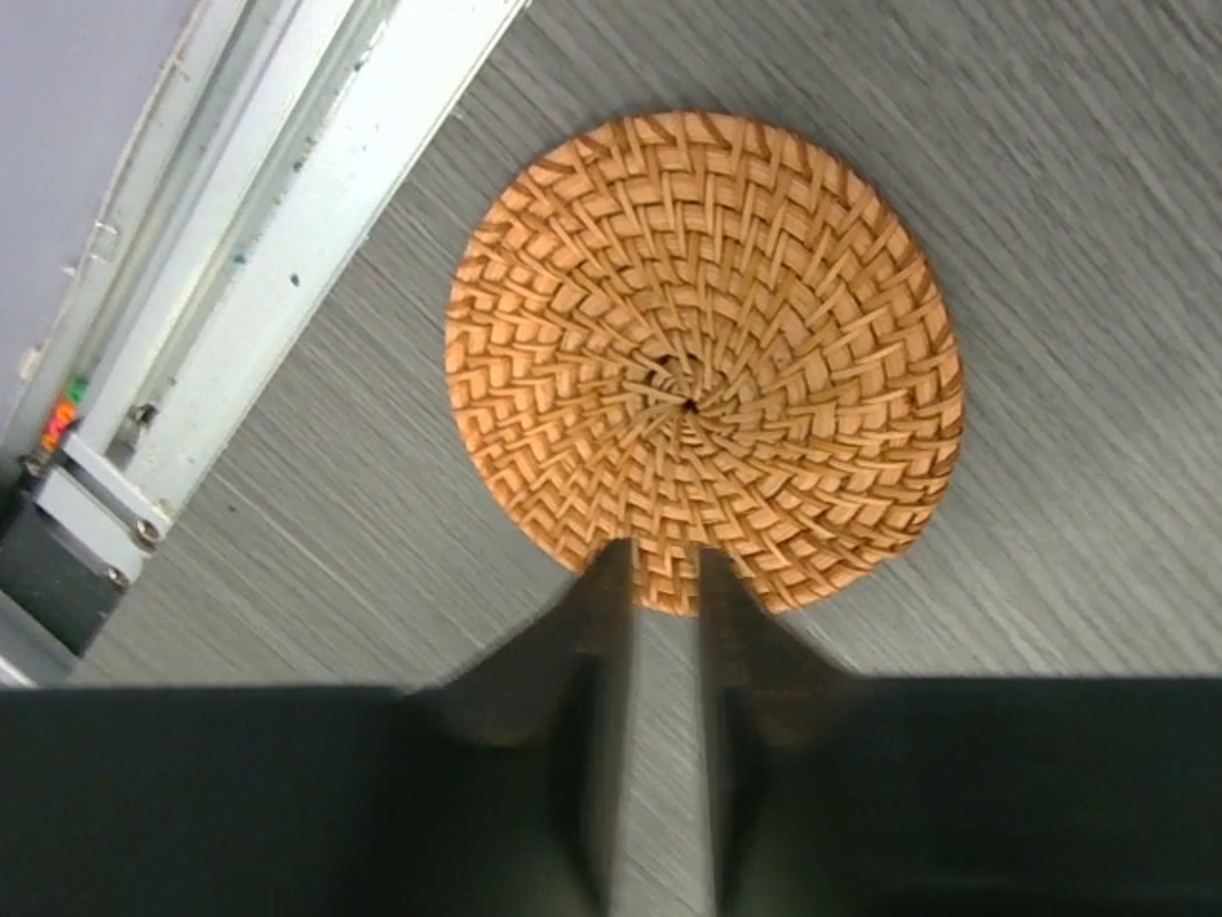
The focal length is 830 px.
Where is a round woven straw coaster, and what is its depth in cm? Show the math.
Position in the image: (707, 371)
Edge pixels: (586, 135), (817, 596)
Size in pixels = √((817 - 586)² + (596 - 135)²) = 516 px
Real size ≈ 10.4 cm
Distance from the camera = focal length × real size / size in pixels = 830 × 10.4 / 516 = 16.7 cm
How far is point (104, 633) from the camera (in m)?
0.263
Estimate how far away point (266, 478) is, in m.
0.216
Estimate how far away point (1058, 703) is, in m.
0.034
